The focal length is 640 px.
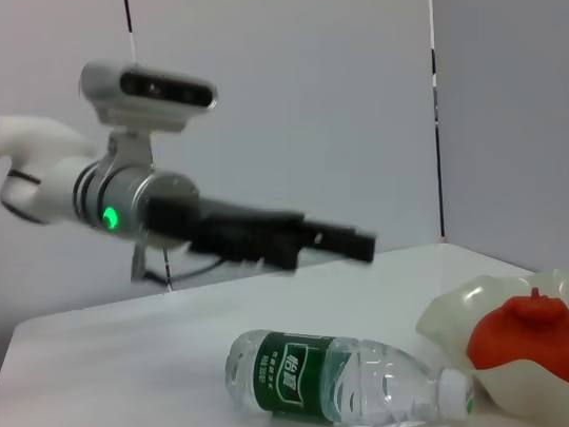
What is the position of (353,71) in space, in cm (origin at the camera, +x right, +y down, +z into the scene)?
(9.3, -19.3, 87.0)

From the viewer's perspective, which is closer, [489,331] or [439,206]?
[489,331]

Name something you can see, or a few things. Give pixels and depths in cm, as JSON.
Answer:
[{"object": "bottle", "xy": [346, 379], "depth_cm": 44.1}, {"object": "plate", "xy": [472, 311], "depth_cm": 54.7}]

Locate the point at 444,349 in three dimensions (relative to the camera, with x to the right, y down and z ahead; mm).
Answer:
(119, 101, 474)

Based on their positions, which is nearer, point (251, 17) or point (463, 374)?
point (463, 374)

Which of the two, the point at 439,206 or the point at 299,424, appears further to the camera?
the point at 439,206

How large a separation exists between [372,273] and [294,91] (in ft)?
0.865

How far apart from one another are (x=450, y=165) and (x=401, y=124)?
0.289 feet

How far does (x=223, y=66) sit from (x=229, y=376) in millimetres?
464

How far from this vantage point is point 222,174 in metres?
0.858

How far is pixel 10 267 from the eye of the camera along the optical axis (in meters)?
0.805

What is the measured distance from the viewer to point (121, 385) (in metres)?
0.569

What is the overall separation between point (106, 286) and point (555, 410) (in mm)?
597

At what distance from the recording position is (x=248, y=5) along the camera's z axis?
0.824 meters

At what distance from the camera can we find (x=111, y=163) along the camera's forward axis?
46.3 cm

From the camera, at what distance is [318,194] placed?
893mm

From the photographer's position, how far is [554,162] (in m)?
0.700

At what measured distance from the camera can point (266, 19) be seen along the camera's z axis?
32.74 inches
